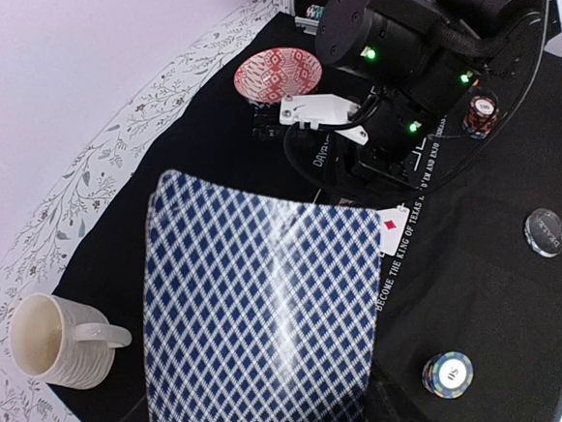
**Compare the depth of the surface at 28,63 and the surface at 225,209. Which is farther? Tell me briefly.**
The surface at 28,63 is the farther one.

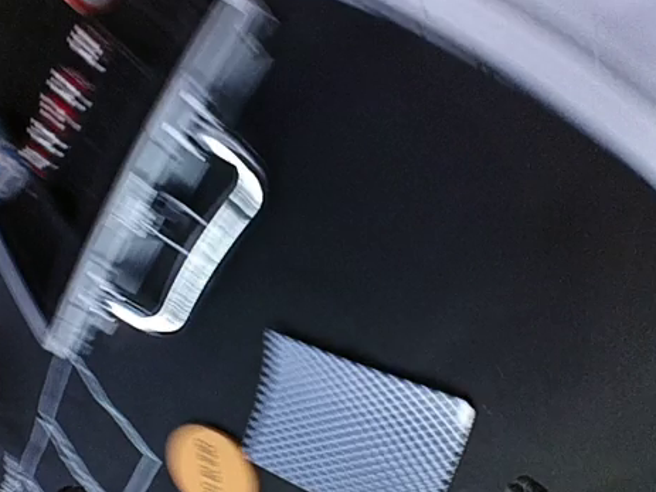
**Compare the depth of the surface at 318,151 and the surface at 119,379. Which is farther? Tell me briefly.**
The surface at 119,379 is the farther one.

